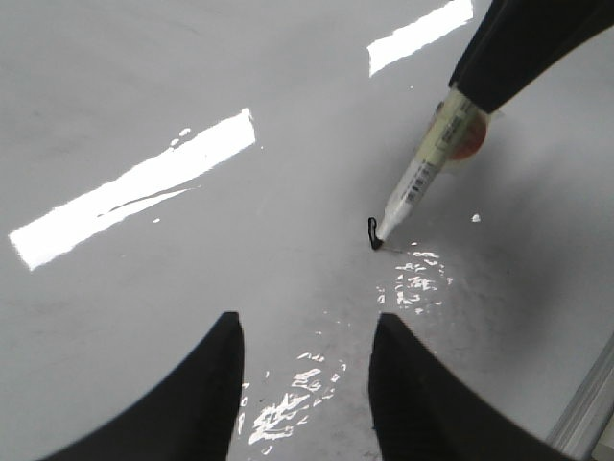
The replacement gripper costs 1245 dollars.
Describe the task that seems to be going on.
Something seems to be being drawn or written.

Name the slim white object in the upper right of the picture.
A white marker or pen

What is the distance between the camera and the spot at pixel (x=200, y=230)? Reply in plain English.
It's about 8.8 inches away.

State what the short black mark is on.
The short black mark is on a shiny grey surface.

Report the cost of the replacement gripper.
The replacement gripper costs 1245 dollars.

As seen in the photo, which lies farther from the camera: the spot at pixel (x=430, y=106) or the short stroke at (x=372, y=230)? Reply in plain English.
The spot at pixel (x=430, y=106) is the more distant one.

